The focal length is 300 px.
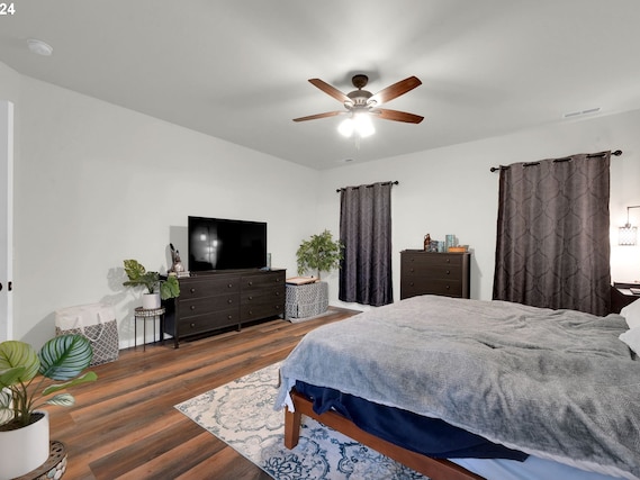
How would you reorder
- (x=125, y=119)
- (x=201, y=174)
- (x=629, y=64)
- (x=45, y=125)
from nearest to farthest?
(x=629, y=64)
(x=45, y=125)
(x=125, y=119)
(x=201, y=174)

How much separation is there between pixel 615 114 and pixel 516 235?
163cm

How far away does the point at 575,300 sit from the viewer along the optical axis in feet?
11.1

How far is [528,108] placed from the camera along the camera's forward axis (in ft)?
10.3

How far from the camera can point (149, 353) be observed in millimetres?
3252

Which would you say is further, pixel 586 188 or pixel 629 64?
pixel 586 188

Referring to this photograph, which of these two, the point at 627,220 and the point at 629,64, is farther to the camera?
the point at 627,220

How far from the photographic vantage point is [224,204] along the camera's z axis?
438cm

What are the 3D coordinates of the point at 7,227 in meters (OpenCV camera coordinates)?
(-1.78, -0.07, 1.72)

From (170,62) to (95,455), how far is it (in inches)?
109

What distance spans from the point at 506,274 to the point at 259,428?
3478 millimetres

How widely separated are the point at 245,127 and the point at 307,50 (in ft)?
5.97

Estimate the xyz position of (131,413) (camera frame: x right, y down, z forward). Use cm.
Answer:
(-133, 122, 211)

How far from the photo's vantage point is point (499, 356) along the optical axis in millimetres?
1407

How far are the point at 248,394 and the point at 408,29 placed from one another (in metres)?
2.92

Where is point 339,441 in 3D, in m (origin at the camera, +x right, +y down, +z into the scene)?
(0.12, 1.24, 1.83)

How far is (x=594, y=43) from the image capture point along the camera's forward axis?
208 cm

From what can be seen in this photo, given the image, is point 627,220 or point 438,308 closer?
point 438,308

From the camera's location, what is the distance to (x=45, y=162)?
2876 mm

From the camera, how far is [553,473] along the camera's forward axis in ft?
3.55

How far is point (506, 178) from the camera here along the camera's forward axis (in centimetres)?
389

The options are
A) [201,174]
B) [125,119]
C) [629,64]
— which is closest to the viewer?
[629,64]

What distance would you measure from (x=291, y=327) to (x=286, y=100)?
2.96m
